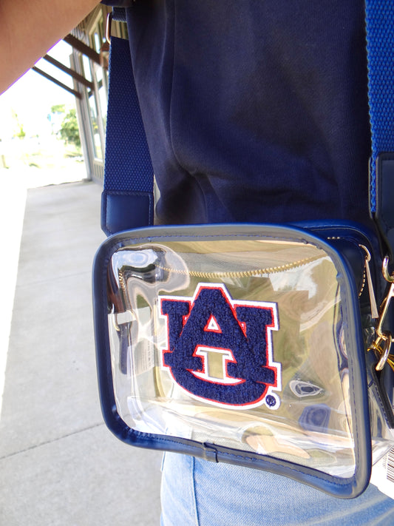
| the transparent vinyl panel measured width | 16.8 centimeters. |
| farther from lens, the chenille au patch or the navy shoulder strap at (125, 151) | The navy shoulder strap. |
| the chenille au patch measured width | 9.4 centimeters. |
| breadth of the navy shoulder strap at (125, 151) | 3.9 centimeters. |
